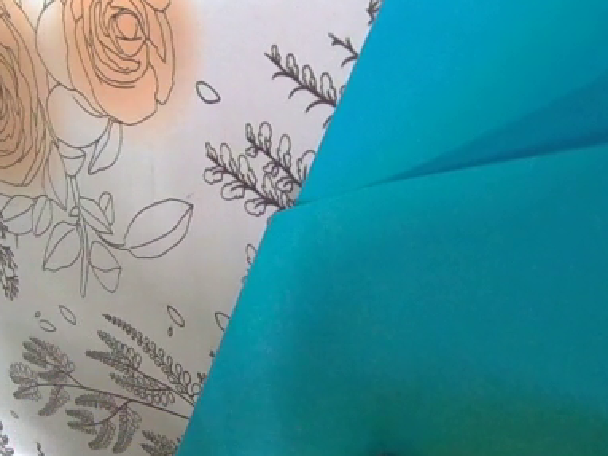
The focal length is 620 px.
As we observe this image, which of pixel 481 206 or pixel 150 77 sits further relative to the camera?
pixel 150 77

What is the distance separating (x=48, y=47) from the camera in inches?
4.40

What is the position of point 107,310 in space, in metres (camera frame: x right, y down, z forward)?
(-0.037, 0.016, 0.124)

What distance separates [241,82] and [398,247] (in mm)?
32

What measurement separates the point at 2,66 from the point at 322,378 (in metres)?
0.085

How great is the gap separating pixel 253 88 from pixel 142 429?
7.8 centimetres

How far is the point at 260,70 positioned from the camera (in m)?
0.085

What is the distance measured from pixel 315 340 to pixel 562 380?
0.112 ft

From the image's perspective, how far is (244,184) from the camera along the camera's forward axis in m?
0.092

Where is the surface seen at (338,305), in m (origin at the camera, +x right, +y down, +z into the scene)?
(0.005, 0.010, 0.083)

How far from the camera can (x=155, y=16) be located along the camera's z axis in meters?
0.094

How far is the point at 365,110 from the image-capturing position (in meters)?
0.074

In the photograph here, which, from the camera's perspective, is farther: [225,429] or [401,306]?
[225,429]

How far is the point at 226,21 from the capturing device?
8.6 cm

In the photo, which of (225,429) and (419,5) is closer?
(419,5)

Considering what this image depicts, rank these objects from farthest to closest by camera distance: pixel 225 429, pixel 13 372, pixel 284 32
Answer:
pixel 13 372
pixel 225 429
pixel 284 32

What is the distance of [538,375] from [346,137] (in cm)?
3.6

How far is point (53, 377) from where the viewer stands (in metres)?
0.145

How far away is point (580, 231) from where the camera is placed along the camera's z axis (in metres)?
0.061

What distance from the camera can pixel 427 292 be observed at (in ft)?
0.244

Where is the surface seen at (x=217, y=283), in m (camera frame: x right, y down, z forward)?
(-0.014, 0.009, 0.102)

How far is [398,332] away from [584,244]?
0.027 meters

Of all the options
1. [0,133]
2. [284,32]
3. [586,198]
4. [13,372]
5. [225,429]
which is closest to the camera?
[586,198]
